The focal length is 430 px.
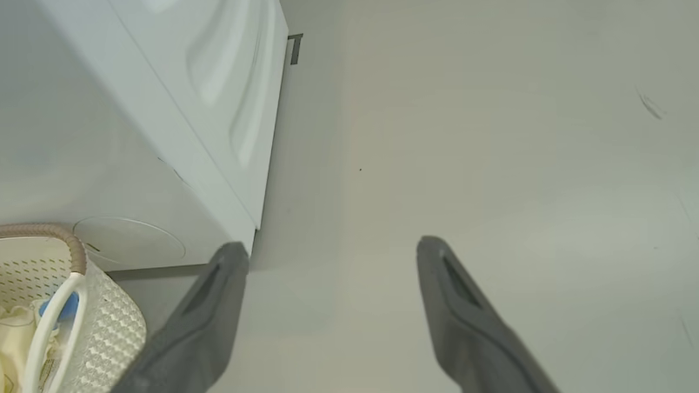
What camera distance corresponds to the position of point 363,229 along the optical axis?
1.521ft

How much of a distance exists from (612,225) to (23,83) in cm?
48.4

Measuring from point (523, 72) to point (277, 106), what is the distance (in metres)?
0.326

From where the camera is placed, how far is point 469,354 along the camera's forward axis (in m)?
0.077

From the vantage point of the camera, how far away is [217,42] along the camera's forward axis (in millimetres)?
406

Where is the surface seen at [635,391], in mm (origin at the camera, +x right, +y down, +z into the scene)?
(220, 150, 331)

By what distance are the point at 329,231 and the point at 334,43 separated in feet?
1.098

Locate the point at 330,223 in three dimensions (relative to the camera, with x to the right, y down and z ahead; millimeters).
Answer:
(-20, 30, 476)

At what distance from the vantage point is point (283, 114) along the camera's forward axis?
0.589 meters

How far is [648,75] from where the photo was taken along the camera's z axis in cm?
50.9

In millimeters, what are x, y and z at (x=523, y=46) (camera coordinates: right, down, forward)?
(232, -199, 578)

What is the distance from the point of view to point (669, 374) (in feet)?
1.095

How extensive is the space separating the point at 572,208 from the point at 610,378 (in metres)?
0.161

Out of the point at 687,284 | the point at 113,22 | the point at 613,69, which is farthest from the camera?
the point at 613,69

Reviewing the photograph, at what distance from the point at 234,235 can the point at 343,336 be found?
0.459ft

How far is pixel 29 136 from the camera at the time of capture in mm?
283

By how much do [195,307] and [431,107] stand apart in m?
0.501

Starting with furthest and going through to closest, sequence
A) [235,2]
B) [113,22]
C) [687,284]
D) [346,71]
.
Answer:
[346,71] > [235,2] > [687,284] > [113,22]

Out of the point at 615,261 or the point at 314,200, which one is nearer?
the point at 615,261

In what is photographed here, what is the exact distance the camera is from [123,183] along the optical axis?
328 mm

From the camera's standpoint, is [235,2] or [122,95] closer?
[122,95]

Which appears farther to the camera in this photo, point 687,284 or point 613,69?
point 613,69

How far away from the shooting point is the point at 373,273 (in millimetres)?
432
